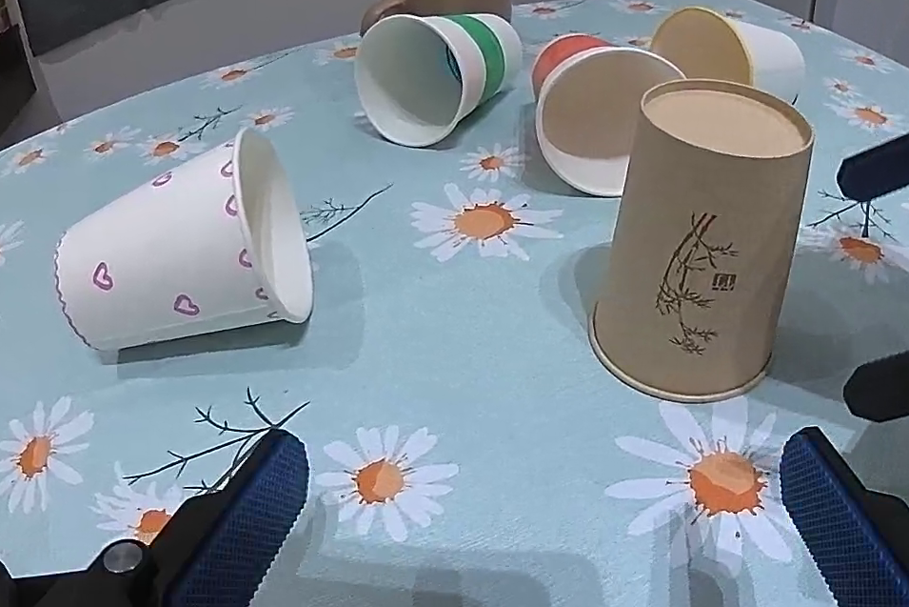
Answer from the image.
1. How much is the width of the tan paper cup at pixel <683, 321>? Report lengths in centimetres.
5.4 cm
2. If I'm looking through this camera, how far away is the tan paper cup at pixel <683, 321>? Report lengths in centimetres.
17.0 cm
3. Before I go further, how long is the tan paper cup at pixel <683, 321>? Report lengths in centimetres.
10.2 cm
